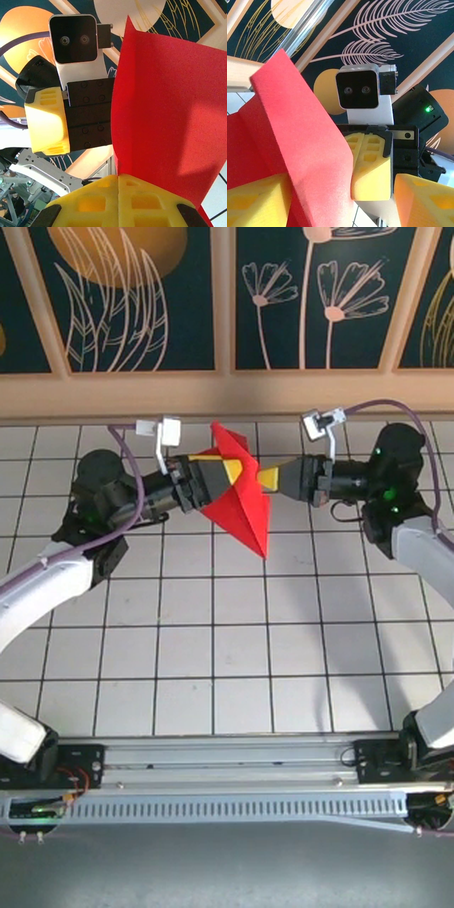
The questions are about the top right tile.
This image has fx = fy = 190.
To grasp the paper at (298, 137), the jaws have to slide left.
